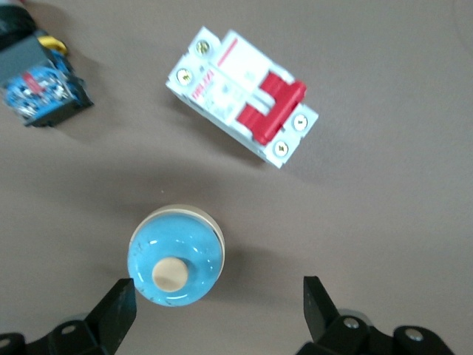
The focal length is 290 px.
To fit around the glossy blue bell, the fingers should spread 0.06 m.
The distance between the lens and the glossy blue bell is 0.16 m.
